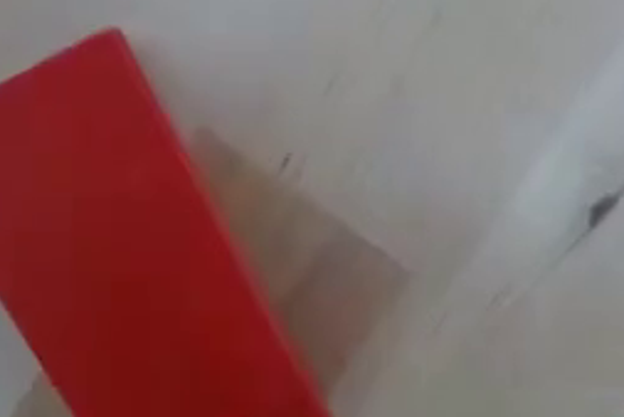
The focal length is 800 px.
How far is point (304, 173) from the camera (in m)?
0.104
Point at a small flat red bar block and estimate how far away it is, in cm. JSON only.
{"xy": [119, 255], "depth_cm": 9.1}
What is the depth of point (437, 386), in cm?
11.3
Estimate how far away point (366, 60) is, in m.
0.102
